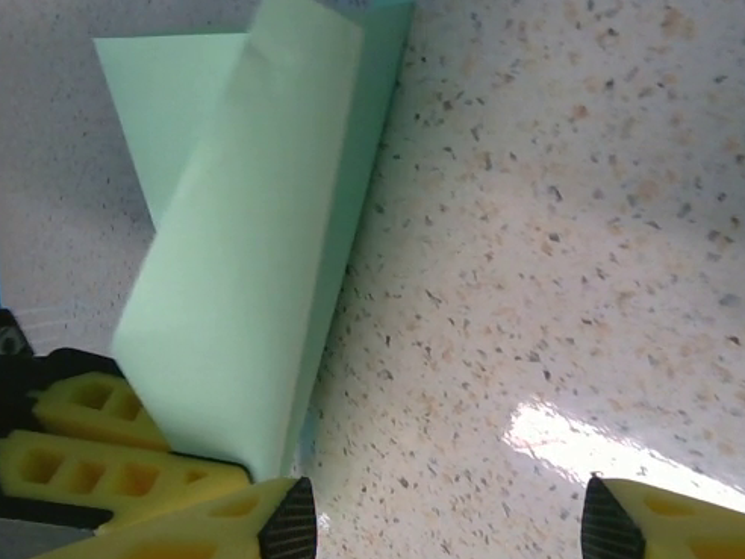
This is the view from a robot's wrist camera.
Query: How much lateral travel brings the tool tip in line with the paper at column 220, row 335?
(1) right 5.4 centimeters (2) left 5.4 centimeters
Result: (2)
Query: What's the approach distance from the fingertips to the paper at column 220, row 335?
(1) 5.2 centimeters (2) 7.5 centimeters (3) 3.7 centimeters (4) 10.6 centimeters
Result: (1)
